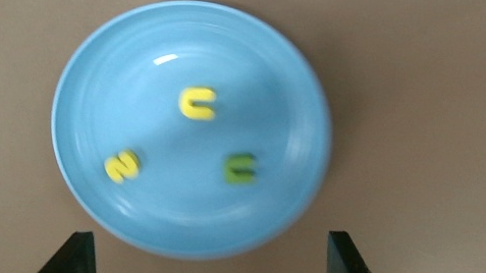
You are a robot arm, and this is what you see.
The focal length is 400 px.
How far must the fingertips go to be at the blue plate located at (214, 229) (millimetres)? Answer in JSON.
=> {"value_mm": 156}
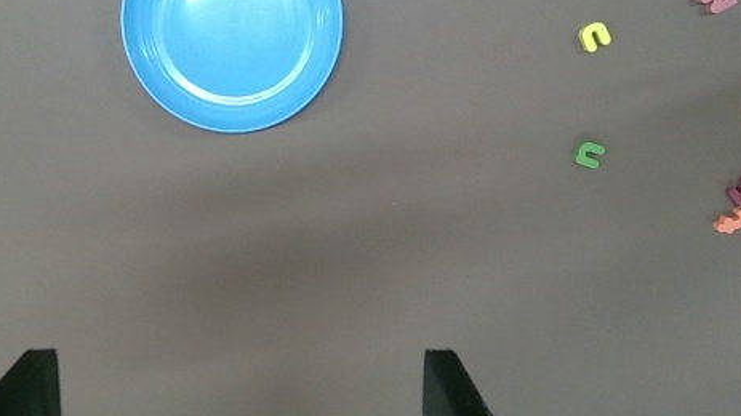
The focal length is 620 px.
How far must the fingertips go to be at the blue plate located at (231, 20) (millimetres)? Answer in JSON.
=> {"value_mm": 436}
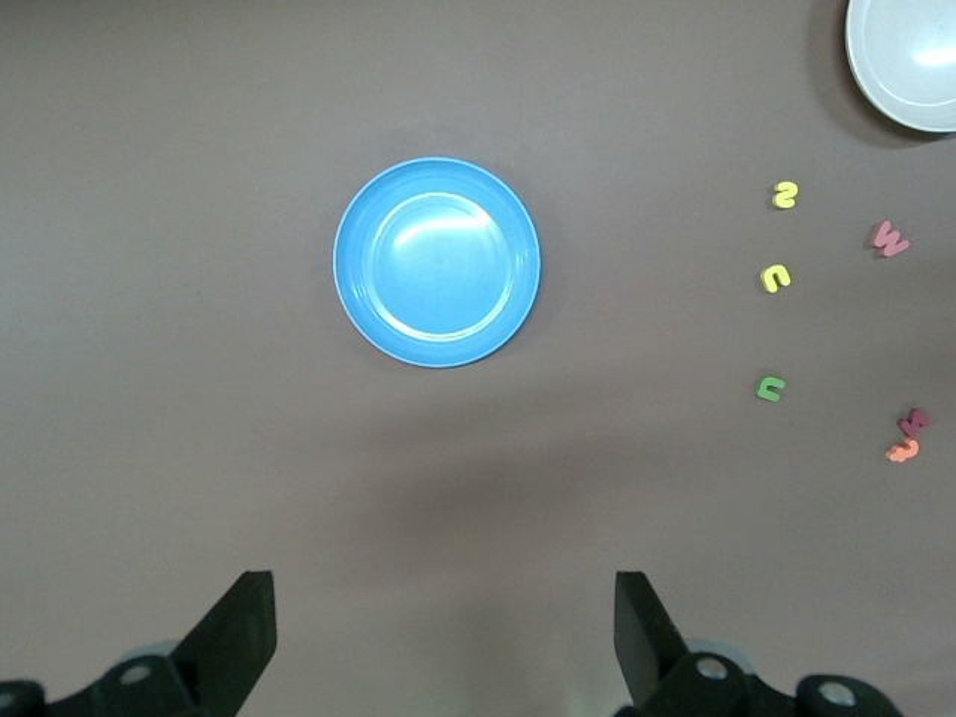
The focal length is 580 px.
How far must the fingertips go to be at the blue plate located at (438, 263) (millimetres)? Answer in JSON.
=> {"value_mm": 435}
